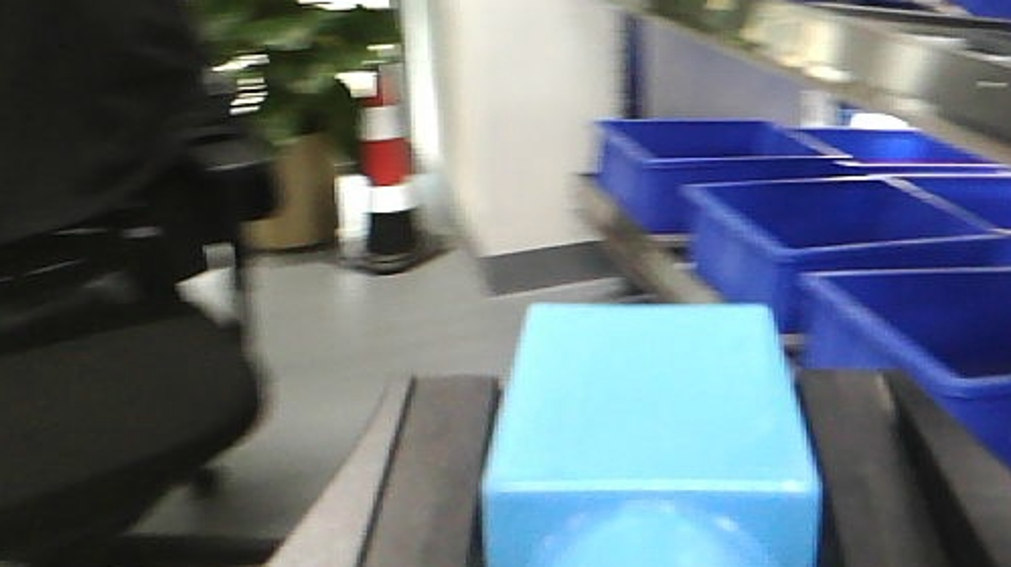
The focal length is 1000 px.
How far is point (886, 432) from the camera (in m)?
0.099
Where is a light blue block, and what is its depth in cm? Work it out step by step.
Location: (655, 458)
Edge pixels: (483, 498), (823, 498)
Apparent span = 823 - 483 = 340 px
Physical span ≈ 2.9 cm
Distance = focal length · physical span / apparent span = 1000 · 2.9 / 340 = 8.5 cm
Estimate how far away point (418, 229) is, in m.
3.190
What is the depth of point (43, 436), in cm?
129.8
